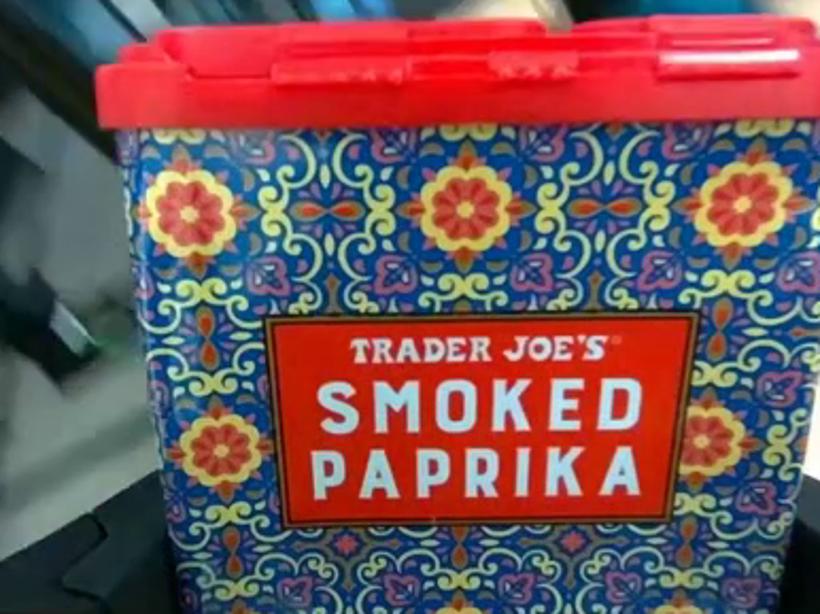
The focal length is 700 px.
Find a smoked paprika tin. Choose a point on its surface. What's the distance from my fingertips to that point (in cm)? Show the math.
Where the fingertips would meet: pixel (464, 459), depth ≈ 10.9 cm
Smoked paprika tin: pixel (483, 224), depth ≈ 5.9 cm
Forward = object depth - fingertip depth = 5.9 - 10.9 = -5.0 cm
Right of the fingertips ≈ -0.3 cm
Down from the fingertips ≈ -2.8 cm
Total distance = √(forward² + right² + down²) = √((-5.0)² + (-0.3)² + (-2.8)²) = 5.7 cm
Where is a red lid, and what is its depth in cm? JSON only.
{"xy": [653, 69], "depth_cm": 5.5}
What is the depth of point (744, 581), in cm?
7.0
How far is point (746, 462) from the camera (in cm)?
6.6
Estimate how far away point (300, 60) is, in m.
0.06
